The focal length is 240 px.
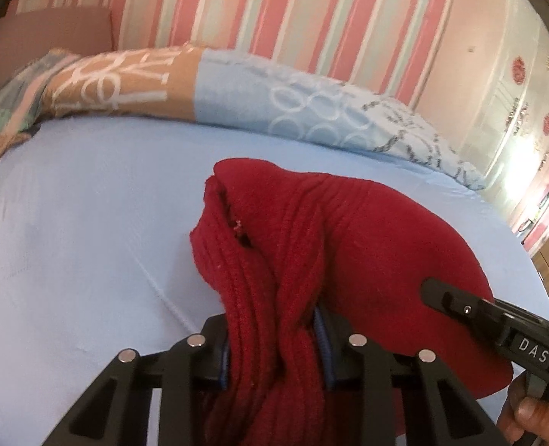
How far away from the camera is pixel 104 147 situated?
386 mm

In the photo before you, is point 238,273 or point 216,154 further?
point 216,154

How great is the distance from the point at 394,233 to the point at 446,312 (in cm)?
6.3

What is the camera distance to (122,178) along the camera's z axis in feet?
1.070

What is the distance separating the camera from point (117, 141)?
1.343 feet

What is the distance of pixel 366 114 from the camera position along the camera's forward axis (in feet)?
2.022

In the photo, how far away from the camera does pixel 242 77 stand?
1.715 feet

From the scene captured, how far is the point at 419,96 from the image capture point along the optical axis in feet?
4.415

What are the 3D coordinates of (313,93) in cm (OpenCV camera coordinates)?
(10.4, -35.3, 56.5)

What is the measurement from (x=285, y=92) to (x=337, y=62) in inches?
41.93

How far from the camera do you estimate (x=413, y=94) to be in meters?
1.352

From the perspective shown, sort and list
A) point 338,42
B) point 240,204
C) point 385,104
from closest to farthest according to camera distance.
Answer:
point 240,204 → point 385,104 → point 338,42

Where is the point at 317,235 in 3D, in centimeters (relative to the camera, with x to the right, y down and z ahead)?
(2.1, 0.6, 11.7)

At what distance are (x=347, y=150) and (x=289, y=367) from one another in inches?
25.23

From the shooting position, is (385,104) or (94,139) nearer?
(94,139)

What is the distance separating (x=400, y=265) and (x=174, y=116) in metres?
0.599

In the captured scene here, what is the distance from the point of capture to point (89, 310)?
168mm

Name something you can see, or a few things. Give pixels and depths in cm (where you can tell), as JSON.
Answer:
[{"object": "striped pink wall", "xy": [275, 21]}, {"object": "light blue bed sheet", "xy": [84, 220], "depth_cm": 24.4}, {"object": "small dark red knitted garment", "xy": [352, 251], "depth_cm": 12.9}]
